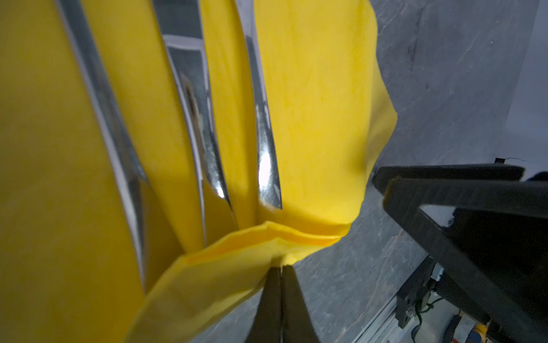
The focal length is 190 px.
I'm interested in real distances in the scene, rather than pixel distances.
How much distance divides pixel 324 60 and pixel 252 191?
6.5cm

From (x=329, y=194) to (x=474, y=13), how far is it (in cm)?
20.8

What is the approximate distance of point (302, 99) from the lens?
88 mm

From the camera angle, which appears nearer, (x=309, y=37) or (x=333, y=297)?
(x=309, y=37)

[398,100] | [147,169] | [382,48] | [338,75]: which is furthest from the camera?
[398,100]

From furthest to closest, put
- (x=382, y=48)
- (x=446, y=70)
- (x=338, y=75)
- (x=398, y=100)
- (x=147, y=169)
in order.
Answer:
(x=446, y=70) → (x=398, y=100) → (x=382, y=48) → (x=338, y=75) → (x=147, y=169)

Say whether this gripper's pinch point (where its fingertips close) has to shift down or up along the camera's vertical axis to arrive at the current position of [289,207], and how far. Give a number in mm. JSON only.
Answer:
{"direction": "up", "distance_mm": 32}

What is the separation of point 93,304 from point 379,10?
0.573ft

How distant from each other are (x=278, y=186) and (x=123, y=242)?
5.9 cm

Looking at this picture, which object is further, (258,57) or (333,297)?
(333,297)

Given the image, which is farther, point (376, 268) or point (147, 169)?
point (376, 268)

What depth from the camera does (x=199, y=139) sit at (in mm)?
68

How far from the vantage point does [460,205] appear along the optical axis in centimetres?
7.9

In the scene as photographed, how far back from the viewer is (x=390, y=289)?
220 millimetres

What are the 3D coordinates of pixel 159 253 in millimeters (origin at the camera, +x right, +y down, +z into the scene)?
(-44, 29, 71)

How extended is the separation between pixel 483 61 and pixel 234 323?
1.067 ft

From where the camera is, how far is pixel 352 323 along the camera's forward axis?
0.19 m

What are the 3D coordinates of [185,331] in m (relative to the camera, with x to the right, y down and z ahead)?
(-0.038, 0.062, 0.078)

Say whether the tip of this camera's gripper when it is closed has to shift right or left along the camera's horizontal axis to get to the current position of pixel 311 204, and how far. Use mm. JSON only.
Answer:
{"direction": "right", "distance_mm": 20}

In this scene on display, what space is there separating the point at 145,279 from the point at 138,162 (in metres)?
0.04

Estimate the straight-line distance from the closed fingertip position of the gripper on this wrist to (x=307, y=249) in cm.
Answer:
2.1

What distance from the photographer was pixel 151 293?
0.07m

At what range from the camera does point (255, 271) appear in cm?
8.3

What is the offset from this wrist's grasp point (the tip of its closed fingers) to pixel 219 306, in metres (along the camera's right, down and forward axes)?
(-0.024, 0.004, -0.012)

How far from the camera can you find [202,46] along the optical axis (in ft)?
0.20

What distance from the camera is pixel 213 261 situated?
7.3cm

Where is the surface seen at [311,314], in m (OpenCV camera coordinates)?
(0.026, 0.101, 0.143)
